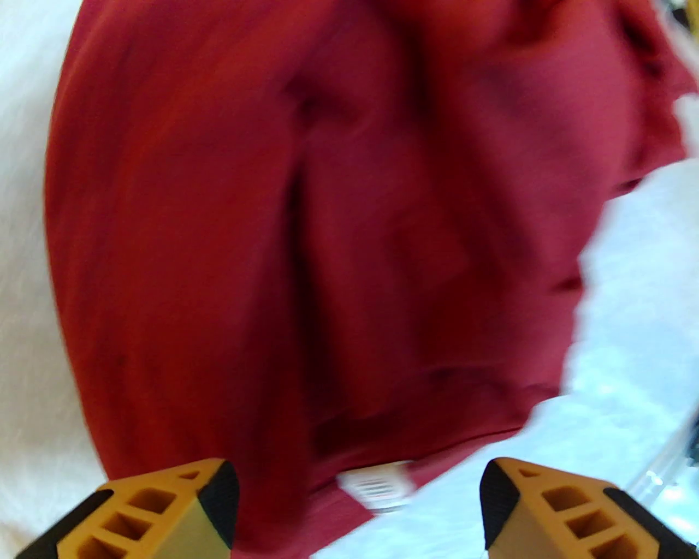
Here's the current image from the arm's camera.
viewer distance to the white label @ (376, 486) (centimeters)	12.7
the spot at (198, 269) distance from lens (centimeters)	10.1
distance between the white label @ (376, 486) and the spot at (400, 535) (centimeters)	3.6
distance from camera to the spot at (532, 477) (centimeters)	7.1
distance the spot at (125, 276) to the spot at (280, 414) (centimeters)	6.8
